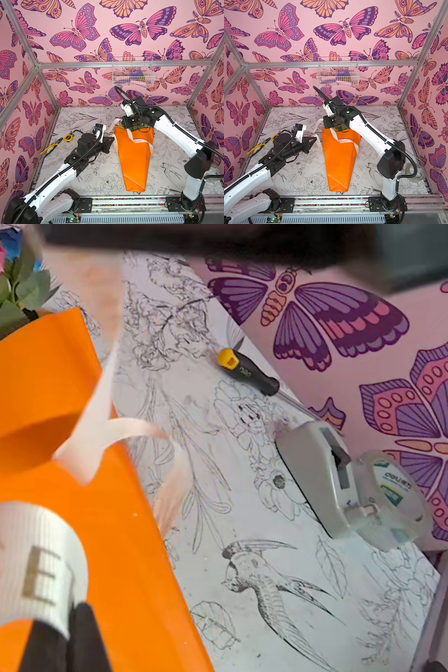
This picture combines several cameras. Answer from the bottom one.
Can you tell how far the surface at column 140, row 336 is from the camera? About 56.2 cm.
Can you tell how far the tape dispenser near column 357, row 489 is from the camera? About 64.5 cm.
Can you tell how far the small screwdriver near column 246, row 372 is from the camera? About 64.3 cm.
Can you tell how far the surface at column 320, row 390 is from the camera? About 79.5 cm.
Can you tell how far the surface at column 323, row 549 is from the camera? About 59.8 cm.
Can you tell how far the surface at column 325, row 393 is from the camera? About 79.3 cm.
